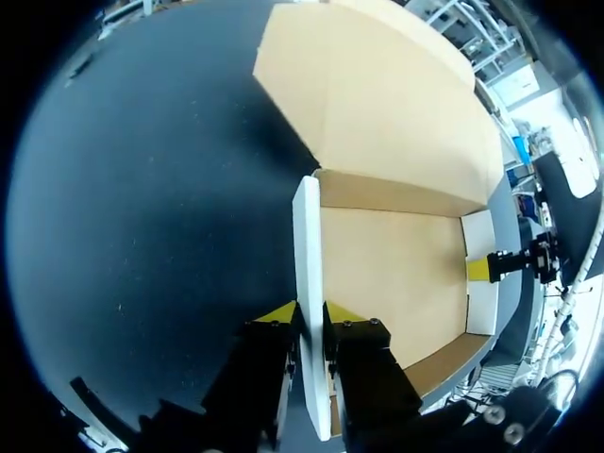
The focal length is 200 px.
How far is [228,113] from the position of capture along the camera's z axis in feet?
0.379

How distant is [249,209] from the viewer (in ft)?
0.364

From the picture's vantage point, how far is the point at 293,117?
0.254 feet

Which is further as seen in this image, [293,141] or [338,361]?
[293,141]

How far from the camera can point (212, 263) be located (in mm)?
99

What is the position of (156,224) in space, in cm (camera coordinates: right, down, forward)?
(-9.1, -0.5, 9.1)

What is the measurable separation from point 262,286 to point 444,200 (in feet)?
0.484

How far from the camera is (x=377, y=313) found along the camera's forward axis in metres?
0.122

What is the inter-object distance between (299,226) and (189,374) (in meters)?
0.114

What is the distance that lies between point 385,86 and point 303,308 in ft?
0.454

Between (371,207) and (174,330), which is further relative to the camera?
(371,207)

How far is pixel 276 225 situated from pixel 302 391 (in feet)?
0.368

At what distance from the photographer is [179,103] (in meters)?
0.104

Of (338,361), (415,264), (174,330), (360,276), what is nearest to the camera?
(338,361)

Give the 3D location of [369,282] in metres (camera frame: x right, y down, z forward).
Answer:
(0.038, 0.032, 0.123)

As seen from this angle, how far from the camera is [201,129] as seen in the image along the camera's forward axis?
10.8 centimetres

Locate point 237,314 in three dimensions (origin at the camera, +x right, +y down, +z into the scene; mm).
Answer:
(-41, 45, 99)

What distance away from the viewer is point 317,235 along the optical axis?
0.084 m

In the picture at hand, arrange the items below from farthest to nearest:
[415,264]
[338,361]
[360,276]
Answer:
[415,264]
[360,276]
[338,361]

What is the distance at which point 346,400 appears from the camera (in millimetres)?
44

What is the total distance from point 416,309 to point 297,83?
176 mm

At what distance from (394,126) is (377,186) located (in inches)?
1.56

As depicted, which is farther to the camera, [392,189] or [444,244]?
[444,244]
